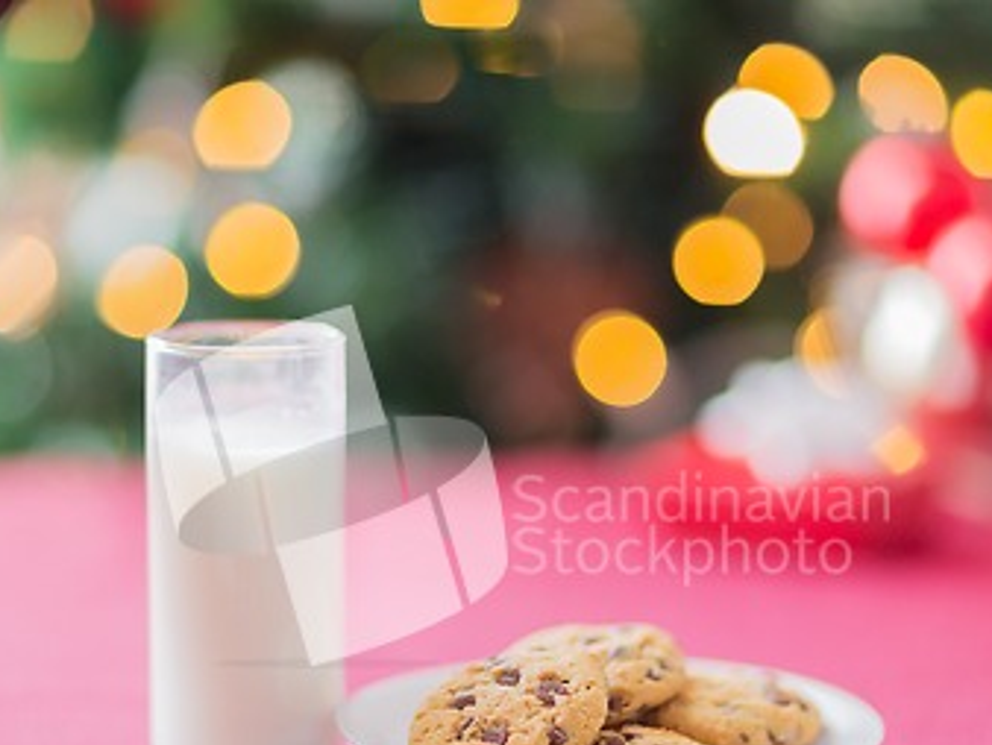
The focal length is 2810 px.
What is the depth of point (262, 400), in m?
0.92
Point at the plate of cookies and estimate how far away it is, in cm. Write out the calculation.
Pixel: (611, 737)
Edge pixels: (341, 731), (881, 737)
Size in the image = √((881 - 341)² + (737 - 731)²) = 540 px
Real size ≈ 16.7 cm
Depth = focal length · real size / size in the image = 2810 · 16.7 / 540 = 86.9 cm
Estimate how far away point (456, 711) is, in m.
0.88
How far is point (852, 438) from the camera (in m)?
1.35
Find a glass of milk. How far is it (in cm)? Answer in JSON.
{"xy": [230, 558], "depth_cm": 91.3}
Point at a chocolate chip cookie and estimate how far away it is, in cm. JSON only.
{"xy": [515, 714], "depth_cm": 86.0}
